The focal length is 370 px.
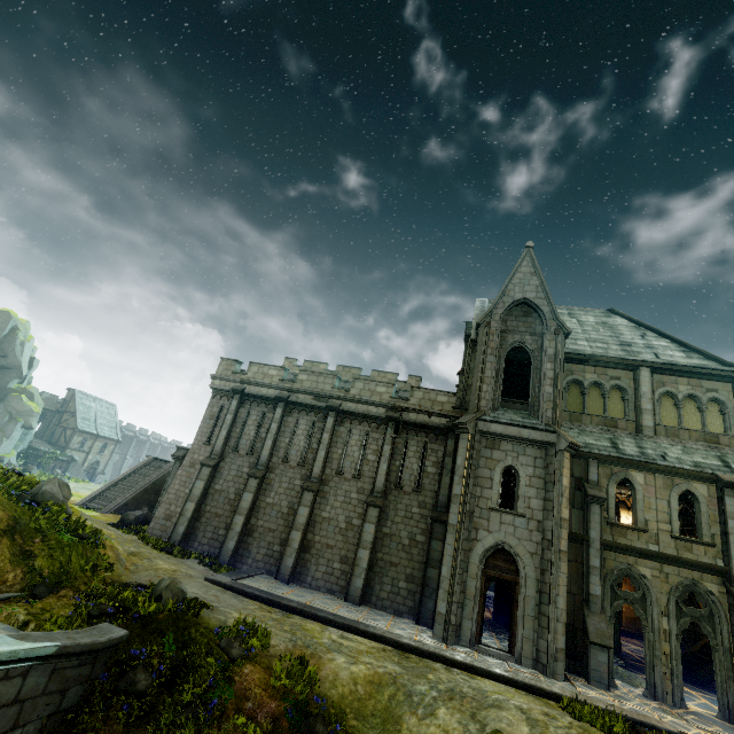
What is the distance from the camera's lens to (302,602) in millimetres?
14070

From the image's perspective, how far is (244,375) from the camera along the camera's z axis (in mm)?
22875

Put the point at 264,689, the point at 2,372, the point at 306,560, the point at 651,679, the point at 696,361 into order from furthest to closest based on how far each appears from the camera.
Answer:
the point at 2,372
the point at 696,361
the point at 306,560
the point at 651,679
the point at 264,689

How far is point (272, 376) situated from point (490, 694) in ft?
57.7

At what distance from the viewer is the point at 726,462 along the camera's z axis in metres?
15.9

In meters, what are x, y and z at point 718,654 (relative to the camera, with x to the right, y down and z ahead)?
(12.75, 10.42, 13.31)

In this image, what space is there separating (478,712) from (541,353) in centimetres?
1430

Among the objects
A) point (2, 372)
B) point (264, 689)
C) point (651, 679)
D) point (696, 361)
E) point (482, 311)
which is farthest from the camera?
point (2, 372)

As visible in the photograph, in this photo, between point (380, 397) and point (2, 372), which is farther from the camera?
point (2, 372)

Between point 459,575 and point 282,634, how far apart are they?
7.10 metres

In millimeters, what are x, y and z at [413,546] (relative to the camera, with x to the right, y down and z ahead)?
(2203, 8513, 17406)

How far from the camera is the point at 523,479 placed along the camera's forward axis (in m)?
15.8

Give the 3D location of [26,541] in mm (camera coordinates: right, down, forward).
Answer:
(-9787, 5034, 10562)

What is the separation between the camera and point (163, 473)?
33344mm

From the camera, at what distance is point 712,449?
54.6ft

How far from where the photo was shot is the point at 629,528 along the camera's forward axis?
49.8ft

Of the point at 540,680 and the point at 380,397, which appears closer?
the point at 540,680

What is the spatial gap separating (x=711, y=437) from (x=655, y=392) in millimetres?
2896

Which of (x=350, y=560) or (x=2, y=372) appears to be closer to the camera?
(x=350, y=560)

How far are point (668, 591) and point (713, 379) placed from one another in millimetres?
10517

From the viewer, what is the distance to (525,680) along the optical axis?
11.6m

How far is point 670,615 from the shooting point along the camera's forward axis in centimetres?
1385

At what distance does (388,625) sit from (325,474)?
7.58m
